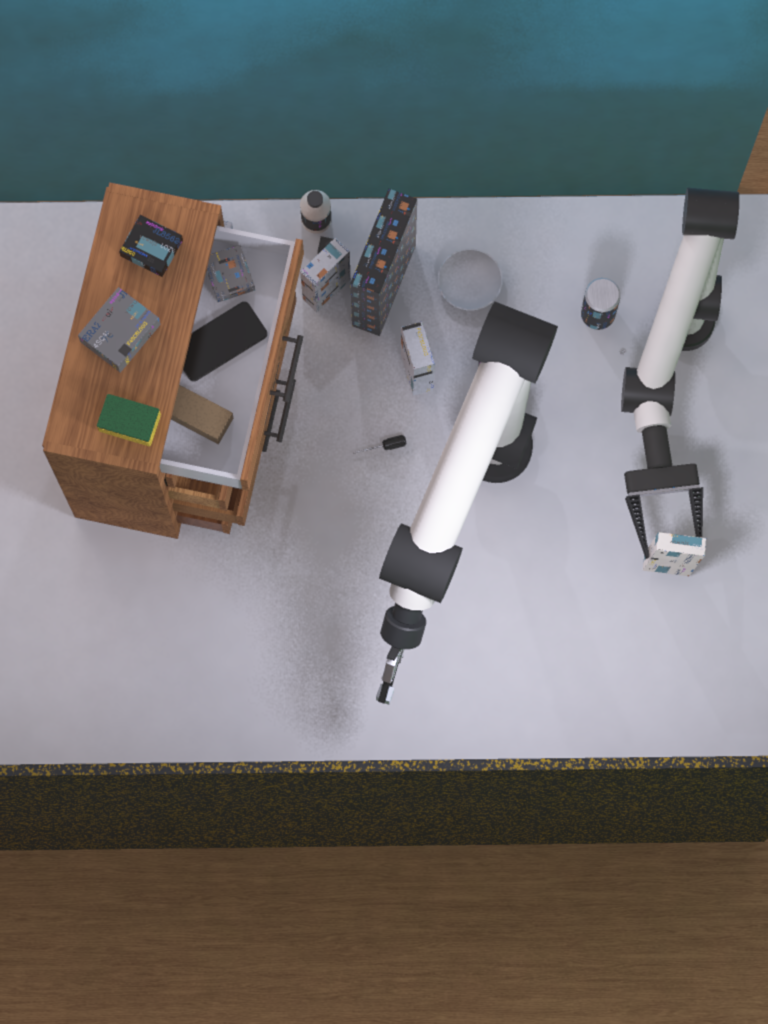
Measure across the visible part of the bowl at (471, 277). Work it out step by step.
Real span ≈ 12.0 cm
Edge pixels: (447, 301), (492, 257)
Apparent span = √((492 - 447)² + (301 - 257)²) = 63 px
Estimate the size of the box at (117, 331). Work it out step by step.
Real span ≈ 11.2 cm
Edge pixels: (98, 355), (140, 304)
Apparent span = √((140 - 98)² + (355 - 304)²) = 66 px
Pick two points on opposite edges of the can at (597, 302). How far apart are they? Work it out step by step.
Real span ≈ 6.4 cm
Edge pixels: (583, 299), (617, 307)
Apparent span = √((617 - 583)² + (307 - 299)²) = 35 px
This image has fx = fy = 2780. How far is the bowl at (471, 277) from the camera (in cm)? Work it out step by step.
Distance = focal length × real span / apparent span = 2780 × 12.0 / 63 = 529.5 cm
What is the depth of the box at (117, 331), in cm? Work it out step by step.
Distance = focal length × real span / apparent span = 2780 × 11.2 / 66 = 471.8 cm
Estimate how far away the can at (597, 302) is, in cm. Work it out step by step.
Distance = focal length × real span / apparent span = 2780 × 6.4 / 35 = 508.3 cm
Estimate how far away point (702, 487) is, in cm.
505.8
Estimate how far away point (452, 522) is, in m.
4.634
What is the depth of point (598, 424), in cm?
520.7
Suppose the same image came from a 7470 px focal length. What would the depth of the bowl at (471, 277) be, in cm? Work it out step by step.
Distance = focal length × real span / apparent span = 7470 × 12.0 / 63 = 1422.9 cm
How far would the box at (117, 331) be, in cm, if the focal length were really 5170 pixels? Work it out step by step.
Distance = focal length × real span / apparent span = 5170 × 11.2 / 66 = 877.3 cm
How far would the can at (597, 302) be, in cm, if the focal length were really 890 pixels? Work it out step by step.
Distance = focal length × real span / apparent span = 890 × 6.4 / 35 = 162.7 cm
